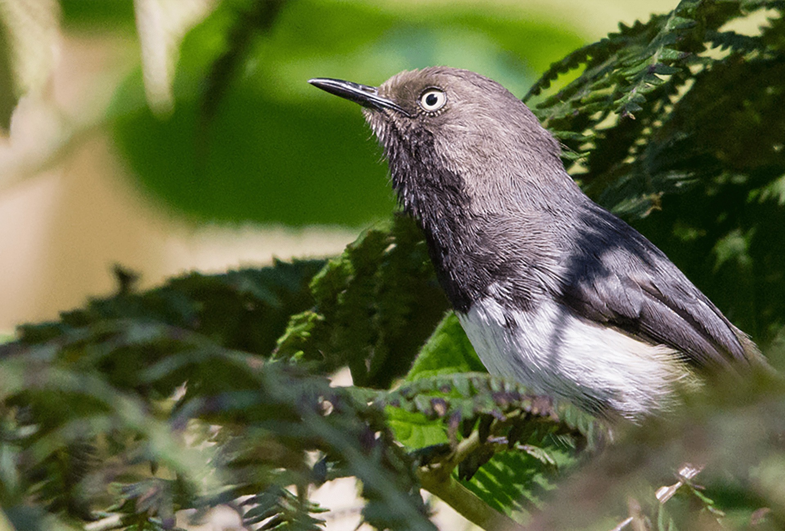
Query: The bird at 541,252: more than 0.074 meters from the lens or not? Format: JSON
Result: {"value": true}
